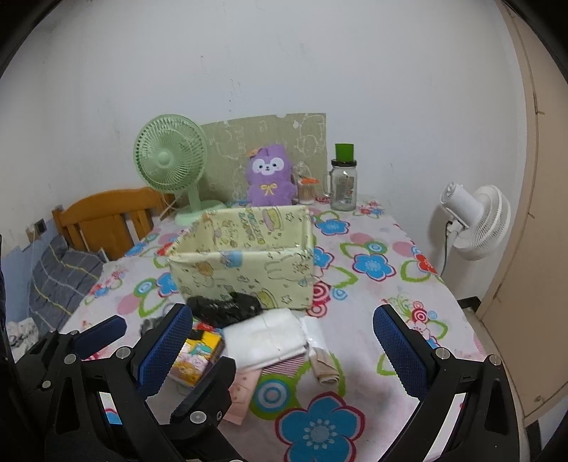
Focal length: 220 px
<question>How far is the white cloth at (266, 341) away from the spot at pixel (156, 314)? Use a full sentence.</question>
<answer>The 3D distance between the white cloth at (266, 341) and the spot at pixel (156, 314) comes to 20.7 cm.</answer>
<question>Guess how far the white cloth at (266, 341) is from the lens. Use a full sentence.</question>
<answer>From the viewpoint of this photo, the white cloth at (266, 341) is 21.6 cm away.</answer>
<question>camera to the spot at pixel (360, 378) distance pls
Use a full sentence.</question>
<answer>The distance from the camera to the spot at pixel (360, 378) is 19.7 cm.</answer>
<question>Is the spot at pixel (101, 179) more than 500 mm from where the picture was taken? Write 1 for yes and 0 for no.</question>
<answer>1</answer>
